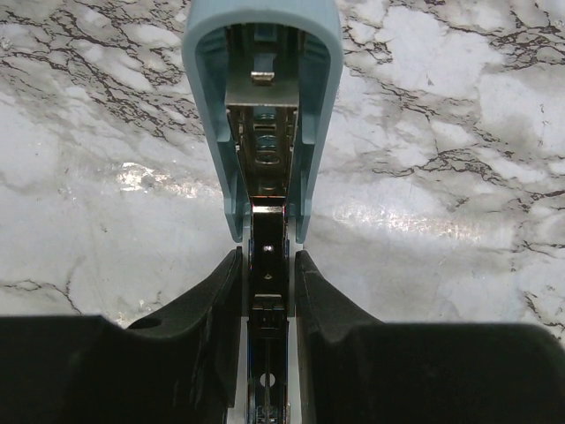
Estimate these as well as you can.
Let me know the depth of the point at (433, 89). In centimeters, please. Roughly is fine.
17 centimeters
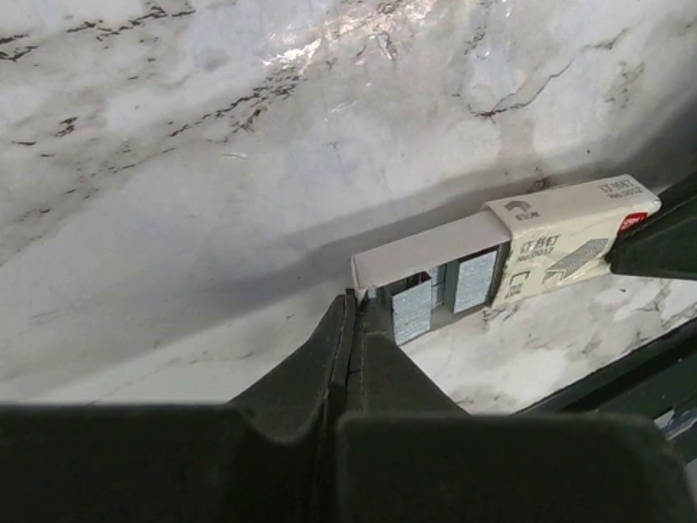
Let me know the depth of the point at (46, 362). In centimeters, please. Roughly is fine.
14 centimeters
